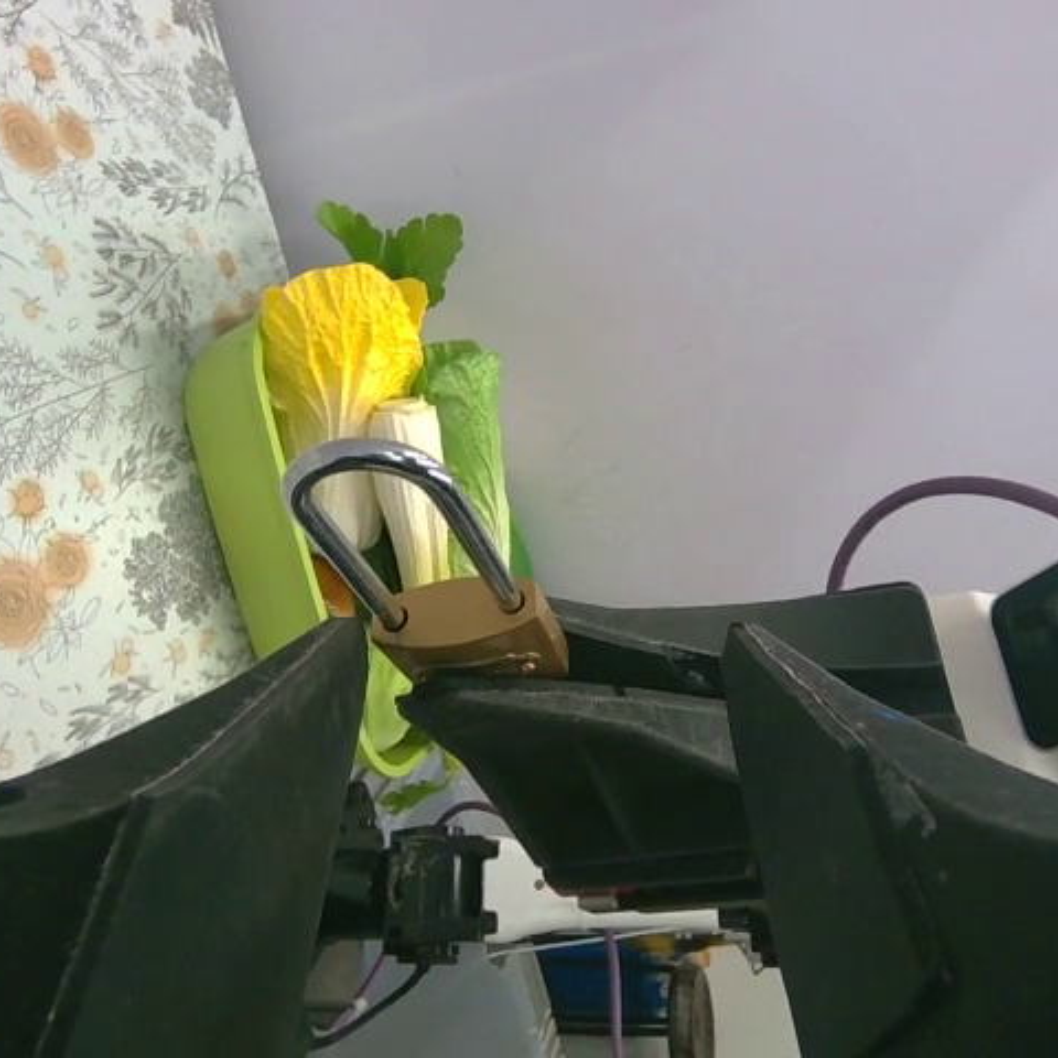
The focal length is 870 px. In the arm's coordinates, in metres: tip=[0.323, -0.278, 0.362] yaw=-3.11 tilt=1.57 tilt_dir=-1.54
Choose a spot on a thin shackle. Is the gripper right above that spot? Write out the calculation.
Thin shackle: pixel (355, 452)
Spot straight below the gripper: (515, 646)
Error right in the picture ≈ -0.051 m
Error up in the picture ≈ -0.001 m
Picture right, in the arm's axes = (cos(yaw), sin(yaw)) = (cos(-3.11), sin(-3.11)) = (-1.000, -0.032)
Picture up, in the arm's axes = (-sin(yaw), cos(yaw)) = (0.032, -1.000)
Move = error right * picture right + error up * picture up = -0.051 * (-1.000, -0.032) + (-0.001) * (0.032, -1.000) = (0.051, 0.003) m
Target = tip + move = (0.323, -0.278) + (0.051, 0.003) = (0.374, -0.275) m
Distance to move = sqrt(0.051^2 + 0.003^2) = 0.051 m
Lined up (within 0.02 m)? 0.051 >= 0.02, so no
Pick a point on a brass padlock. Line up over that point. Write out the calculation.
Brass padlock: pixel (448, 627)
Spot straight below the gripper: (515, 646)
Error right in the picture ≈ -0.007 m
Error up in the picture ≈ 0.000 m
Picture right, in the arm's axes = (cos(yaw), sin(yaw)) = (cos(-3.11), sin(-3.11)) = (-1.000, -0.032)
Picture up, in the arm's axes = (-sin(yaw), cos(yaw)) = (0.032, -1.000)
Move = error right * picture right + error up * picture up = -0.007 * (-1.000, -0.032) + 0.000 * (0.032, -1.000) = (0.007, 0.000) m
Target = tip + move = (0.323, -0.278) + (0.007, 0.000) = (0.330, -0.278) m
Distance to move = sqrt(0.007^2 + 0.000^2) = 0.007 m
Lined up before the move (within 0.02 m)? 0.007 < 0.02, so yes
